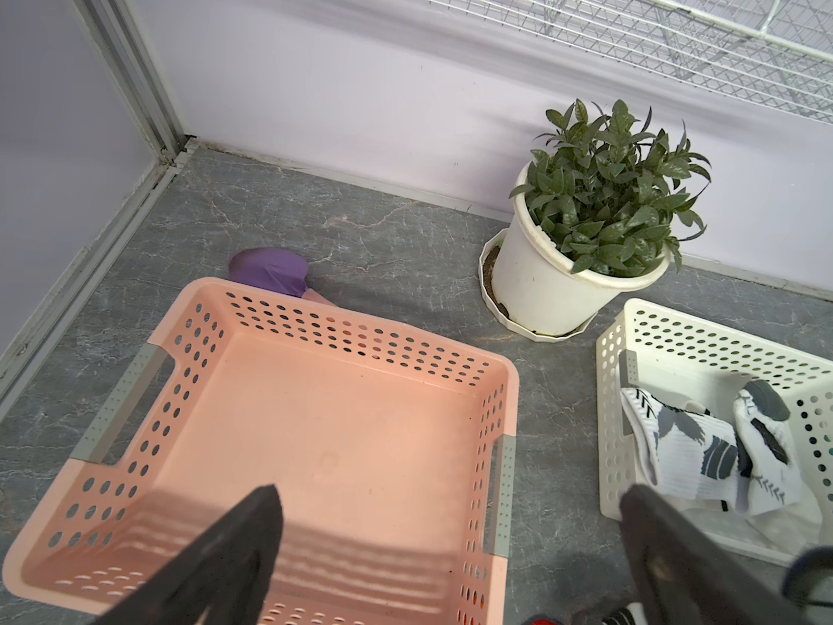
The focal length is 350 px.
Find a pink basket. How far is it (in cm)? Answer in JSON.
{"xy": [319, 400], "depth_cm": 35.2}
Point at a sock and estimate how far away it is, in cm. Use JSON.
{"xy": [774, 485], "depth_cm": 37.0}
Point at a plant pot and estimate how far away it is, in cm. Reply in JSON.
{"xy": [548, 298], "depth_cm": 36.9}
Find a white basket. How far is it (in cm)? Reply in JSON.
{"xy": [697, 359], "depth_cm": 44.9}
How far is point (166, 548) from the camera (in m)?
0.276
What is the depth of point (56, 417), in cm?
30.5
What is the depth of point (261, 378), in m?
0.350
